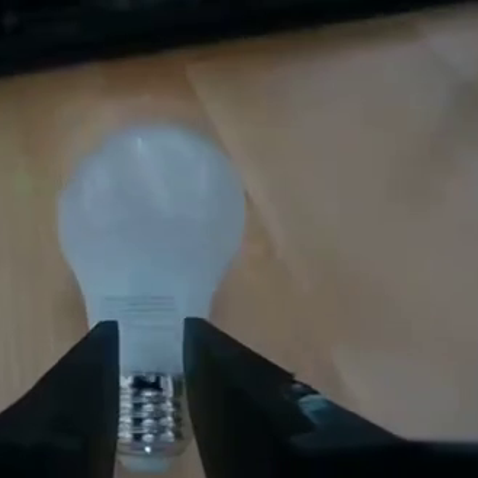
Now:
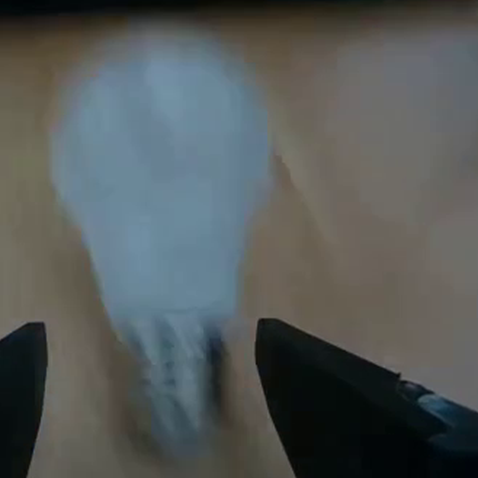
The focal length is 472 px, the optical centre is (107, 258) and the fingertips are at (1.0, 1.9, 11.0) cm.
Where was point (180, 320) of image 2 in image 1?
[158, 336]
